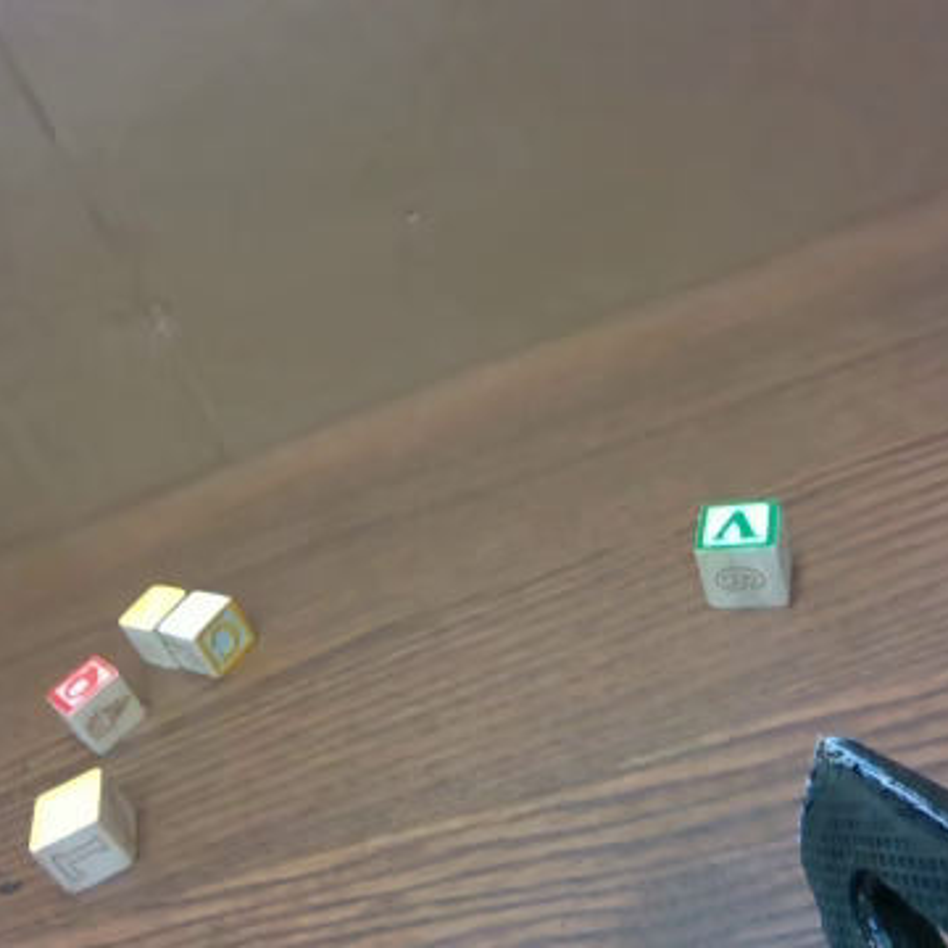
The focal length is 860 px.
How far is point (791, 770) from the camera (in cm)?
27.4
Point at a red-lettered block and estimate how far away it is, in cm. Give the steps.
Pixel: (96, 701)
Opposite edges: (74, 675), (123, 736)
Apparent span = sqrt((123 - 74)^2 + (736 - 675)^2) = 78 px
True span: about 3.9 cm
Distance from the camera = focal length * true span / apparent span = 860 * 3.9 / 78 = 43.0 cm
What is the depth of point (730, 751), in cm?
28.8
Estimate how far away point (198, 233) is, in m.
0.580
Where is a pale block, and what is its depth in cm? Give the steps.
Pixel: (85, 815)
Opposite edges: (60, 789), (107, 877)
Apparent span = sqrt((107 - 60)^2 + (877 - 789)^2) = 100 px
True span: about 4.1 cm
Distance from the camera = focal length * true span / apparent span = 860 * 4.1 / 100 = 35.3 cm
